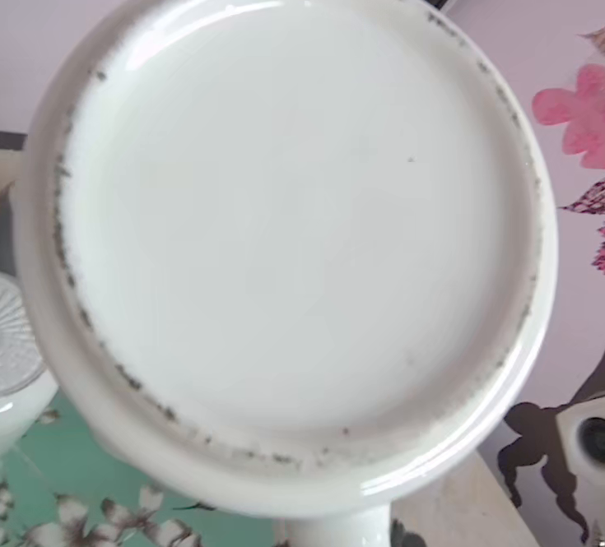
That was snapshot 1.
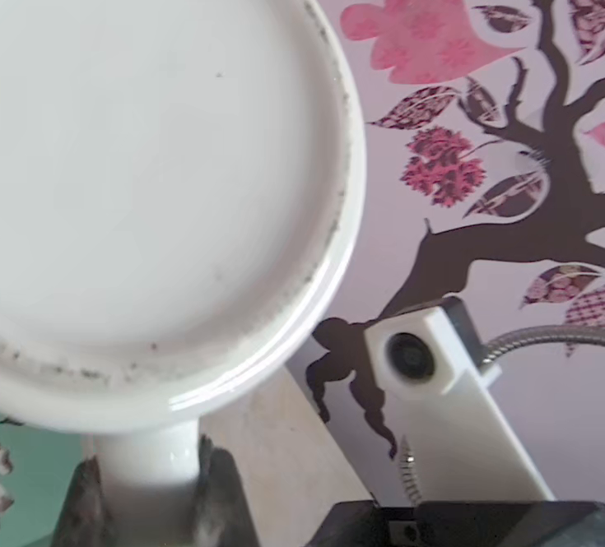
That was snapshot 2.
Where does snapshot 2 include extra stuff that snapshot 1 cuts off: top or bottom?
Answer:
Bottom
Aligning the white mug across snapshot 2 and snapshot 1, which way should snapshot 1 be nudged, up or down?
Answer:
Up
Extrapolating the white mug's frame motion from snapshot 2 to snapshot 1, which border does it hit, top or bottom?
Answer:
Bottom
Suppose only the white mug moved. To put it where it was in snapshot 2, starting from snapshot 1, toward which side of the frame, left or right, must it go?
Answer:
Left
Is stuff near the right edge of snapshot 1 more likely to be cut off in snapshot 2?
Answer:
No
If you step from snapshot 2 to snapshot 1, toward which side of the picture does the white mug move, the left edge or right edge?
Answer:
Right edge
